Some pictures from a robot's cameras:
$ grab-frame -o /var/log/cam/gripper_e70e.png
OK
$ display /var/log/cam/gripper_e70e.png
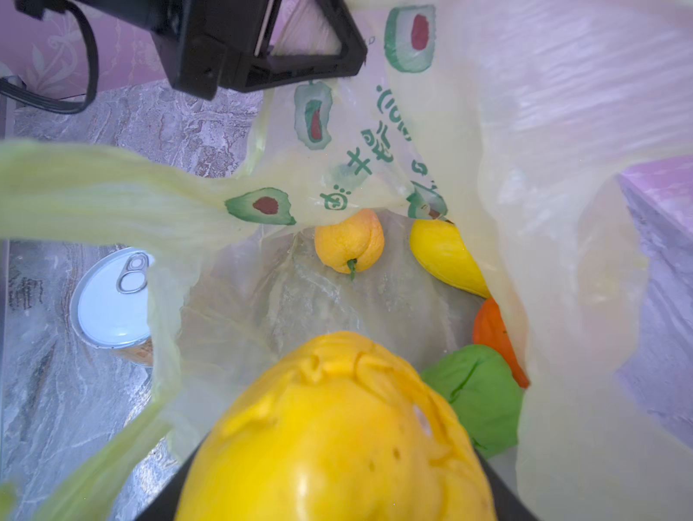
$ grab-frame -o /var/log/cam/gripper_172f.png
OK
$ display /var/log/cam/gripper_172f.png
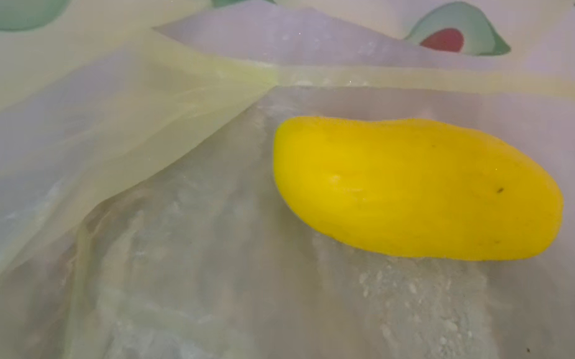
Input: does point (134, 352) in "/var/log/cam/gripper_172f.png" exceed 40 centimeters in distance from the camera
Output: No
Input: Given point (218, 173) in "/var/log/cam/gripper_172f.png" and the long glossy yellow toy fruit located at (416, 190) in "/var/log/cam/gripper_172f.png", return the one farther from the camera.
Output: Point (218, 173) in "/var/log/cam/gripper_172f.png"
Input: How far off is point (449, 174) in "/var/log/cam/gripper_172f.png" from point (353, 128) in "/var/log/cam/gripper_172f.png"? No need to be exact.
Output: Around 4 centimeters
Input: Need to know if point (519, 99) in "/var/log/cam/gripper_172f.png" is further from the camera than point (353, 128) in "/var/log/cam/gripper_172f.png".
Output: Yes
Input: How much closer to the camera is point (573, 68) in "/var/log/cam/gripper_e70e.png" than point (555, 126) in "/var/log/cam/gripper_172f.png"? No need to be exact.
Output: 14 centimeters
